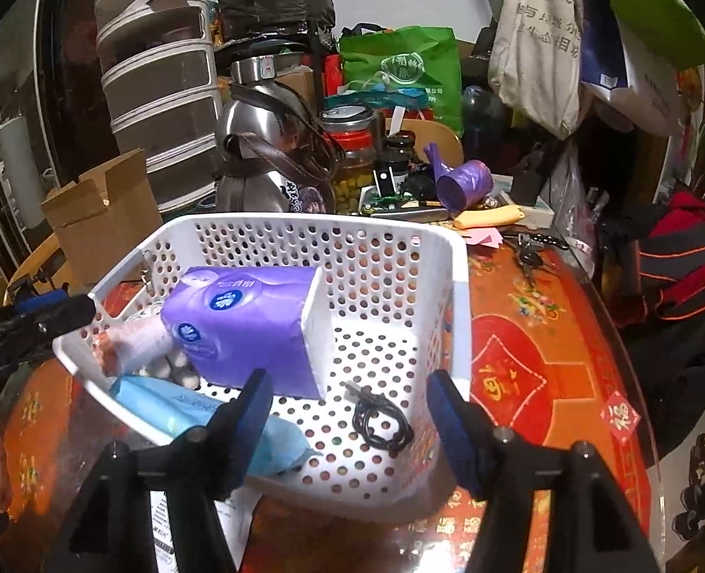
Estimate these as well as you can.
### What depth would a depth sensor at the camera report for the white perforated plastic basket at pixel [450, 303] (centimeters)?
17.1 centimeters

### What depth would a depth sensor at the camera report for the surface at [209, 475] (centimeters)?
6.2 centimeters

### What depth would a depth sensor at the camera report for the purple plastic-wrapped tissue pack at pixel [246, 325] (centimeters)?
18.5 centimeters

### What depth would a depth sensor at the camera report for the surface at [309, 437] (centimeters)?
21.3 centimeters

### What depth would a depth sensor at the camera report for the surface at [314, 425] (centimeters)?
22.1 centimeters

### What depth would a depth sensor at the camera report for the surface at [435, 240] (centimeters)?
22.4 centimeters

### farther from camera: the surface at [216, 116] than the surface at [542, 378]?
Yes

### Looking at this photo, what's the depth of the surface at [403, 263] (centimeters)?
25.4 centimeters

